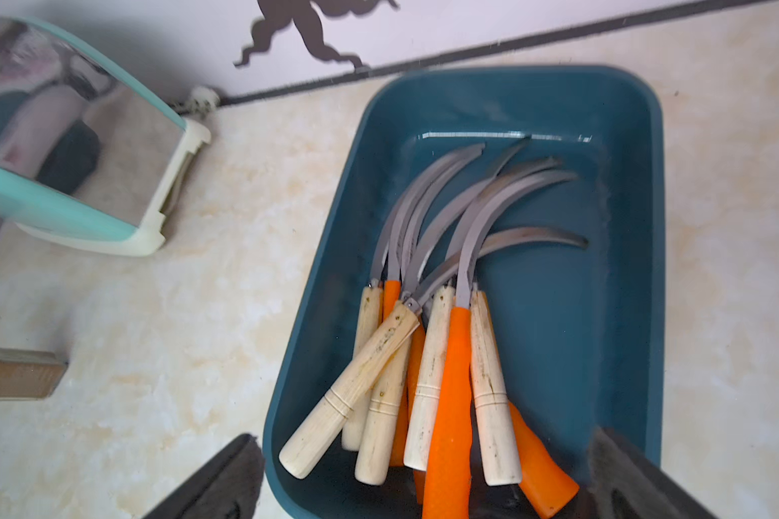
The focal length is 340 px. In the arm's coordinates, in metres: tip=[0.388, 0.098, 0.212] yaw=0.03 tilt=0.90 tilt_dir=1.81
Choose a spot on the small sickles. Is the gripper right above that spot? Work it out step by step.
Small sickles: at (440, 344)
Spot straight below the gripper: (484, 434)
Error right in the image ≈ -0.031 m
Error up in the image ≈ 0.059 m
Image right, in the arm's axes = (cos(yaw), sin(yaw)) = (cos(0.03), sin(0.03)) = (1.000, 0.030)
Image up, in the arm's axes = (-sin(yaw), cos(yaw)) = (-0.030, 1.000)
Move = error right × image right + error up × image up = -0.031 × (1.000, 0.030) + 0.059 × (-0.030, 1.000) = (-0.033, 0.058) m
Target = tip + move = (0.388, 0.098) + (-0.033, 0.058) = (0.355, 0.156) m
Distance to move = √((-0.033)² + 0.058²) = 0.067 m
Lined up (within 0.02 m)? 0.067 ≥ 0.02, so no
